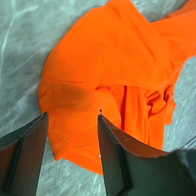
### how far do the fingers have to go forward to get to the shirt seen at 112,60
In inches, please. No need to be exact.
4 inches

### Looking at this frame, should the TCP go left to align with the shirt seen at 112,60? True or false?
False

